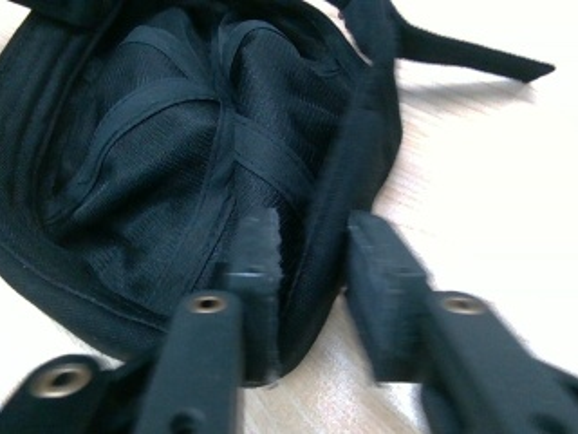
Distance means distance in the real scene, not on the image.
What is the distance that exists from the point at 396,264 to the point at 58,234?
133 millimetres

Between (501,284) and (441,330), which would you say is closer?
(441,330)

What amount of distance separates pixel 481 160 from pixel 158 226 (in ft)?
0.40

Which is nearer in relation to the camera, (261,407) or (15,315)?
(261,407)

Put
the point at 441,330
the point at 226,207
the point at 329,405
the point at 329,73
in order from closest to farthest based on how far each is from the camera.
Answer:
the point at 441,330 < the point at 329,405 < the point at 226,207 < the point at 329,73

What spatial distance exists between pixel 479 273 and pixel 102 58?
184 mm

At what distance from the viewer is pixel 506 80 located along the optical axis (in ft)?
0.53

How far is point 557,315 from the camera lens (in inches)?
4.54

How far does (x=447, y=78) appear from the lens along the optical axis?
0.17 m

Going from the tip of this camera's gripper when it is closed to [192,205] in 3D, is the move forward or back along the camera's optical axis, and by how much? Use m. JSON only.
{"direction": "forward", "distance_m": 0.028}

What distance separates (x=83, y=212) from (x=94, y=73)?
0.08m

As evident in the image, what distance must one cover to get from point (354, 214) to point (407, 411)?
58 mm

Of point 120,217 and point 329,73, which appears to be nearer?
point 120,217

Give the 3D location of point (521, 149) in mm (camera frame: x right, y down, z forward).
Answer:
(84, -25, 145)

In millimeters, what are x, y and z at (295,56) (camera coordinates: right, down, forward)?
(2, -61, 150)

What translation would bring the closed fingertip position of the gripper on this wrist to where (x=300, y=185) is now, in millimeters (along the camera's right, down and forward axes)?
(-2, -16, 6)

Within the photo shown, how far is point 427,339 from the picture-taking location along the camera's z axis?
6.9 cm

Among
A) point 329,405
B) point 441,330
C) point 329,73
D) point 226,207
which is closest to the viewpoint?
point 441,330

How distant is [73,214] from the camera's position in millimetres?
149

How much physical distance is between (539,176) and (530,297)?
4.5 cm

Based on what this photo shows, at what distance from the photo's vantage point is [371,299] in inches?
3.09

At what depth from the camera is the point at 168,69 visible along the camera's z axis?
159 millimetres

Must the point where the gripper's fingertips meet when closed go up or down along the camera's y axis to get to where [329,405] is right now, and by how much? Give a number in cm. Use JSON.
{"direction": "down", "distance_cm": 4.8}

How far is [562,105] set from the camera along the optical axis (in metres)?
0.15

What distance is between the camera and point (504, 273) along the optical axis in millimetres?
124

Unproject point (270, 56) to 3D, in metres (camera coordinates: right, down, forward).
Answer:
(-0.007, -0.058, 0.142)

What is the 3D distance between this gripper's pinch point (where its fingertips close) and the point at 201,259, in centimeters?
3.7
